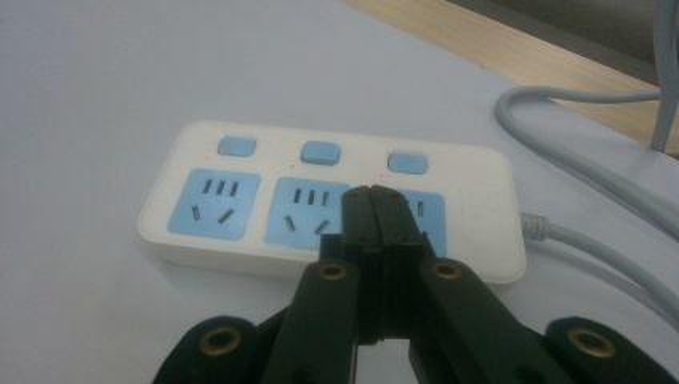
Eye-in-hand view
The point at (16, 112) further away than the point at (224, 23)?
No
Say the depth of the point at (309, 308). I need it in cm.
It's about 6.2 cm away.
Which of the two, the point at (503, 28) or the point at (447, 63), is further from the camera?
The point at (503, 28) is further.
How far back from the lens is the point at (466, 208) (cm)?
15.5 cm, roughly.
